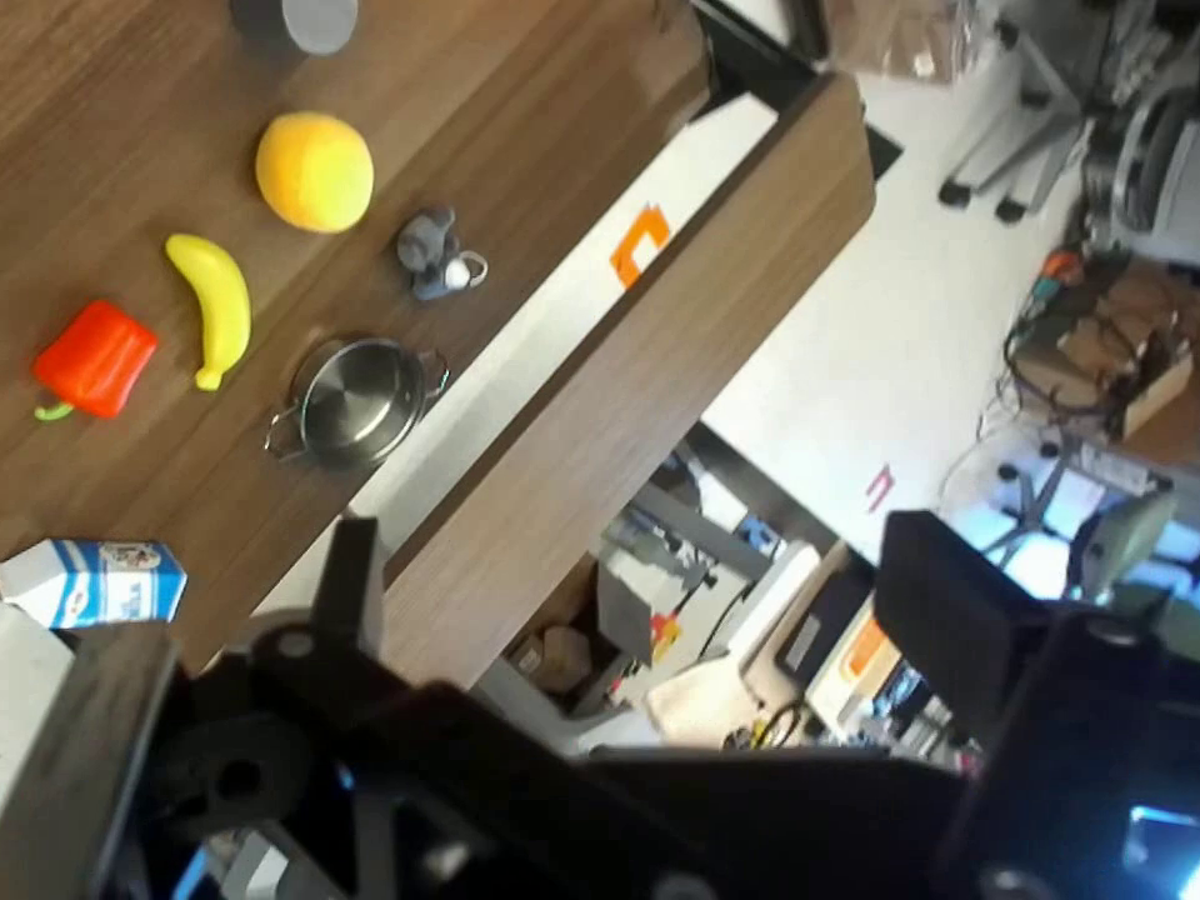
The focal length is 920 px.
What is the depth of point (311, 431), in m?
0.635
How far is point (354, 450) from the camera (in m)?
0.659
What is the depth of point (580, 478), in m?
0.604
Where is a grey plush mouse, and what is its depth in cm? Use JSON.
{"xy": [428, 254], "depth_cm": 60.4}
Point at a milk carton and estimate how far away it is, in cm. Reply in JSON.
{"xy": [119, 584], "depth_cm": 56.4}
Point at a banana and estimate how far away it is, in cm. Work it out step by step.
Pixel: (215, 306)
Edges: (198, 236), (229, 370)
Size in pixels = sqrt((229 - 198)**2 + (370 - 236)**2) = 138 px
Actual size ~ 8.1 cm
Distance = focal length * actual size / size in pixels = 920 * 8.1 / 138 = 54.0 cm
